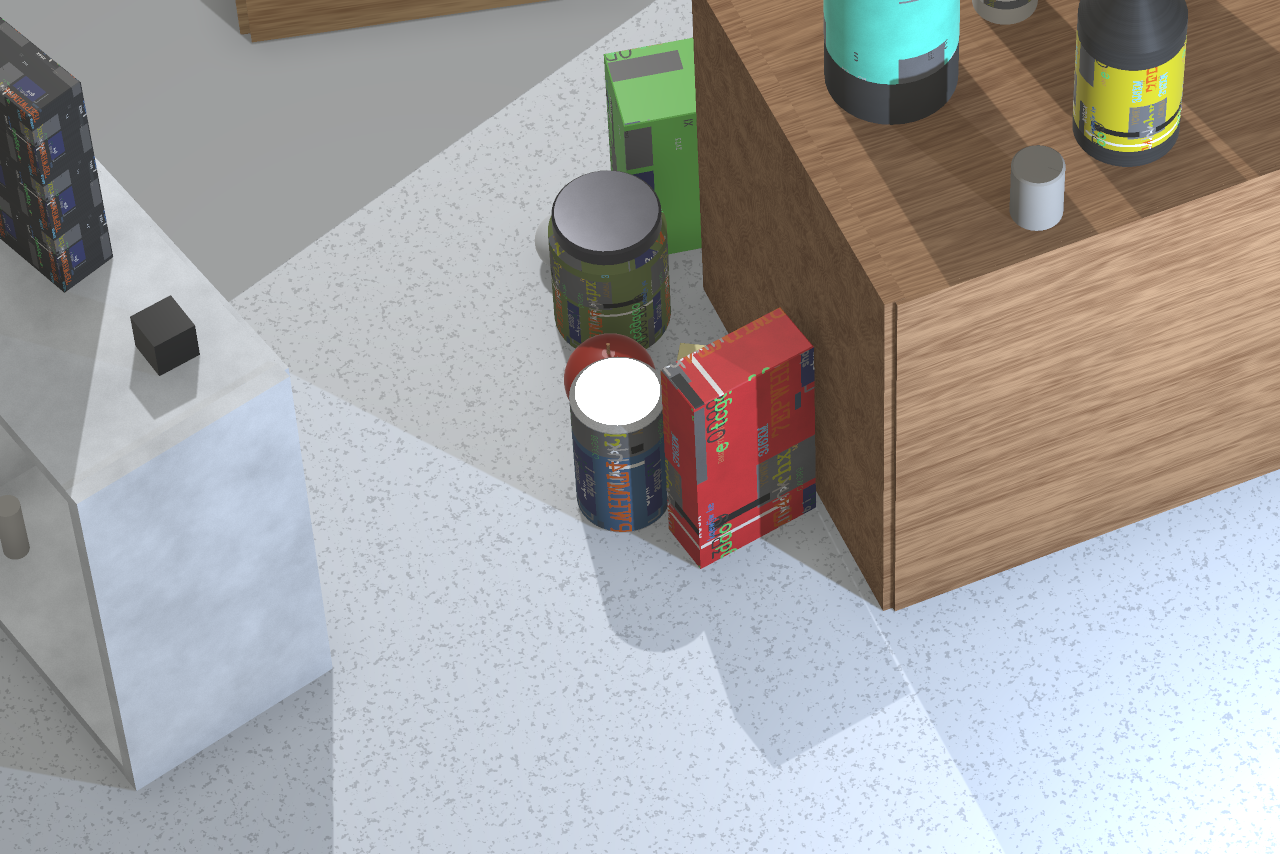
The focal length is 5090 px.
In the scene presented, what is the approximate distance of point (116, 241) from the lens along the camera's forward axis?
10.796ft

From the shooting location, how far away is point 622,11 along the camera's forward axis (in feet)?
15.932

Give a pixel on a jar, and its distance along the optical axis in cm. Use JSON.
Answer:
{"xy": [609, 259], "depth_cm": 354.0}

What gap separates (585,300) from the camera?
140.81 inches

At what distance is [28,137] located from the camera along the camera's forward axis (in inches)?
123.99

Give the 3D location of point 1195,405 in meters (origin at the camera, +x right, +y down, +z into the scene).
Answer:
(0.376, -0.015, 3.447)

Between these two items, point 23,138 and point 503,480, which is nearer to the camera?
point 23,138

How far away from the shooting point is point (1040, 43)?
3.351 meters

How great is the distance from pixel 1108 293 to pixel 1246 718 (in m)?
0.325

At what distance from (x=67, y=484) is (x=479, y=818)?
15.97 inches

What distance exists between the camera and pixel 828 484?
3.514m

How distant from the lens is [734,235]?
3528mm

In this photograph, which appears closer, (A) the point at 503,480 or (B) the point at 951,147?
(B) the point at 951,147

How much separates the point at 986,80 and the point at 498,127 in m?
0.546

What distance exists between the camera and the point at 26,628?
3.490 meters

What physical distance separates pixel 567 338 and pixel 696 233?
0.128 m

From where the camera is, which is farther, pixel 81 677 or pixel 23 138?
pixel 81 677

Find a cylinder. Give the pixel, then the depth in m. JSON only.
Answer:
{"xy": [1037, 187], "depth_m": 3.219}

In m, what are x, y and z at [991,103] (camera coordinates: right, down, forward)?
(0.229, -0.211, 3.321)
